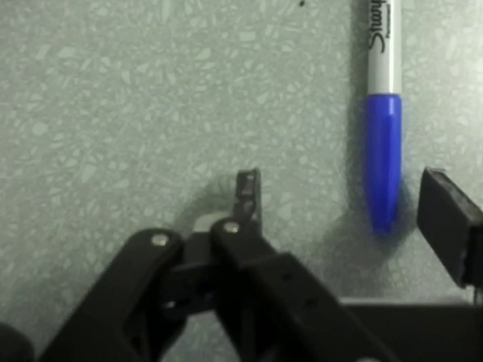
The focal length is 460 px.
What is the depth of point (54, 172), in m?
0.18
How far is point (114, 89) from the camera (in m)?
0.18
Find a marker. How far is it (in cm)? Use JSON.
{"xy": [383, 104], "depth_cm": 16.9}
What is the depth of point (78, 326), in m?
0.09
